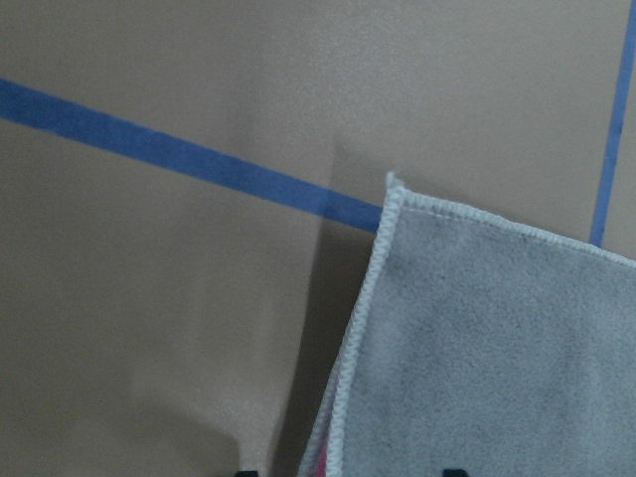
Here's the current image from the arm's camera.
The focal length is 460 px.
The distance from the camera to the point at (x=566, y=143) is 0.218 m.
Along the camera's viewing axis, the point at (x=212, y=375) is 0.151 m out.
The point at (x=495, y=15) is at a depth of 0.196 m.
Going straight from the point at (x=233, y=62) to the point at (x=495, y=15) covers 0.119 m.
